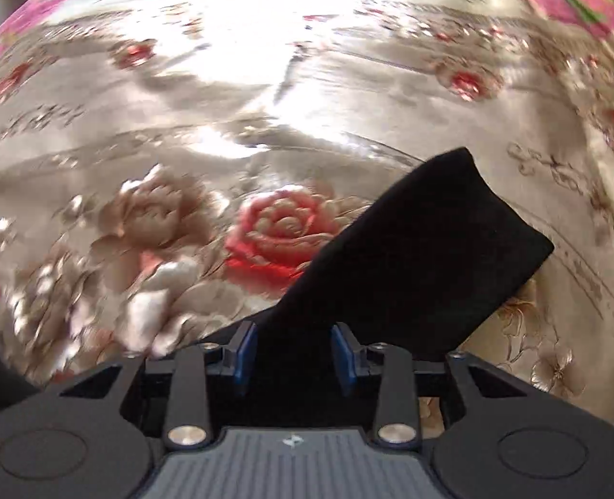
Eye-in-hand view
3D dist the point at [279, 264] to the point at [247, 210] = 5.0 centimetres
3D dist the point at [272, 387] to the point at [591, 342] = 23.5 centimetres
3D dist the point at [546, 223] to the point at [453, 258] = 12.8 centimetres
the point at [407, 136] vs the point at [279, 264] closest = the point at [279, 264]
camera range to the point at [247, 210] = 25.9 centimetres
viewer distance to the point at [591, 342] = 19.9 centimetres
